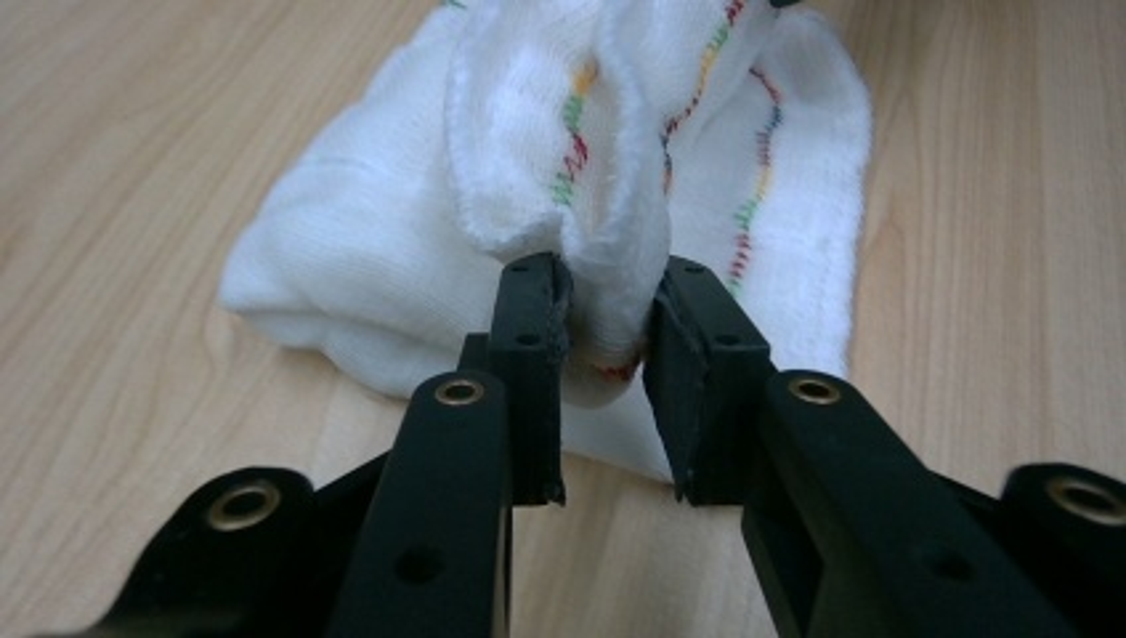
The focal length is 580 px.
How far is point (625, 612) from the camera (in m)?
0.116
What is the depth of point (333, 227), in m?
0.120
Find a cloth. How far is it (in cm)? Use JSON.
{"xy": [548, 115], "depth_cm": 9.7}
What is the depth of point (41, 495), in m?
0.130
